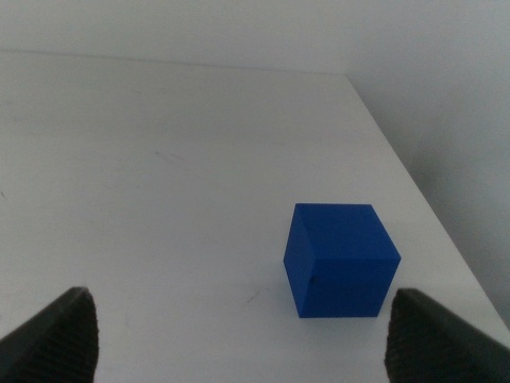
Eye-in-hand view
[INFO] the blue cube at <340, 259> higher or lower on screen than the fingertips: higher
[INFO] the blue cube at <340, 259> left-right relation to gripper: right
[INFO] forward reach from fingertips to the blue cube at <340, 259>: 140 millimetres
